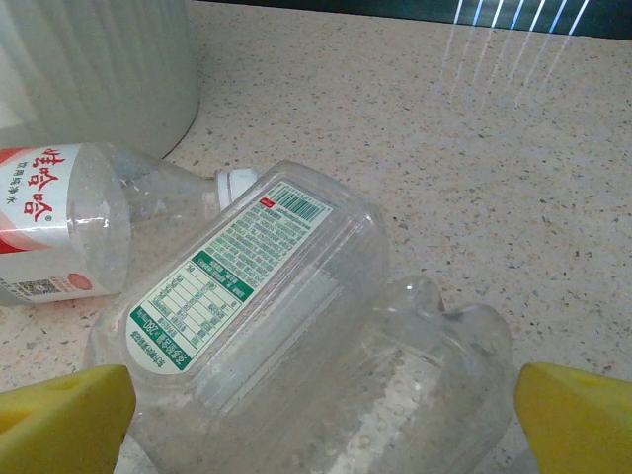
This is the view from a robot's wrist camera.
- Splitting the image with a vertical line between the red-labelled bottle at 49,227 and the green-labelled bottle at 286,316, is the green-labelled bottle at 286,316 in the right or left part?
A) left
B) right
- B
- Turned upside down by a half turn, would the image show the red-labelled bottle at 49,227 in its right half?
A) no
B) yes
- B
- Which of the red-labelled bottle at 49,227 or the green-labelled bottle at 286,316 would a wiper moving upward from the image's bottom border reach sooner?
A) the red-labelled bottle
B) the green-labelled bottle
- B
